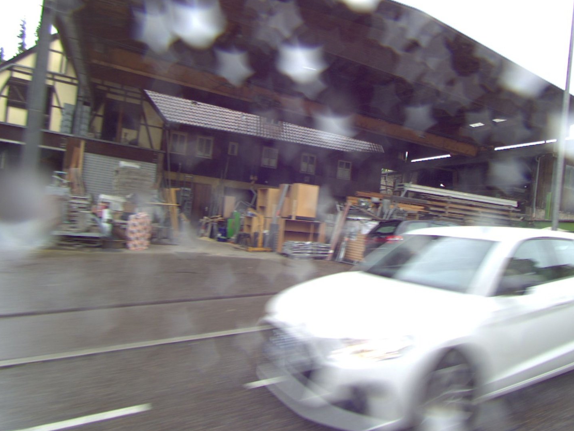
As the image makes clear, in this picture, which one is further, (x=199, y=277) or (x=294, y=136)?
(x=294, y=136)

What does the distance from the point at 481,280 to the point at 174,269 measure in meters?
6.18

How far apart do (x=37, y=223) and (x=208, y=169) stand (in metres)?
15.1

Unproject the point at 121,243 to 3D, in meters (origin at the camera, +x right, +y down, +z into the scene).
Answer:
(-4.48, 0.74, 11.04)

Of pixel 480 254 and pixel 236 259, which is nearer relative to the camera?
pixel 480 254

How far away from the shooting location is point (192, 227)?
21.4 meters

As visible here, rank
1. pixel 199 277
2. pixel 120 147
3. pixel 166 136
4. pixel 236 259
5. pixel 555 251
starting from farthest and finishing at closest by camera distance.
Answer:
pixel 166 136 > pixel 120 147 > pixel 236 259 > pixel 199 277 > pixel 555 251

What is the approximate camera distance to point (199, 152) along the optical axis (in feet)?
81.2

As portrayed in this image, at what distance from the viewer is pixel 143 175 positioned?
16.0 m

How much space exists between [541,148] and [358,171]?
439 inches

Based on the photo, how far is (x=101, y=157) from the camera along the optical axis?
800 inches

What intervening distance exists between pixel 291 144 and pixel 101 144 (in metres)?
11.2

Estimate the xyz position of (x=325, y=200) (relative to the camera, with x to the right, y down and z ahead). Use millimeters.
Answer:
(2707, -1040, 27617)

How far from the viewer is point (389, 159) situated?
98.4ft

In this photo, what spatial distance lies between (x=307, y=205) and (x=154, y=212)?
552 centimetres

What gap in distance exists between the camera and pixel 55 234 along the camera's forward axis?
9967 mm

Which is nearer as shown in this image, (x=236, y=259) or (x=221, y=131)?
(x=236, y=259)

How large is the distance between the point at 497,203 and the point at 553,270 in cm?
1451

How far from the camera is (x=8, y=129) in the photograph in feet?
61.2

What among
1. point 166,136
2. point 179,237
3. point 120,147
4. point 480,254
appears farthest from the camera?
point 166,136

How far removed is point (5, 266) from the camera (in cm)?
713

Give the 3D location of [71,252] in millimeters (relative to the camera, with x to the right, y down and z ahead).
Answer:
(-4776, 786, 9095)

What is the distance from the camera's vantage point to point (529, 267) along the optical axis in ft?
12.8
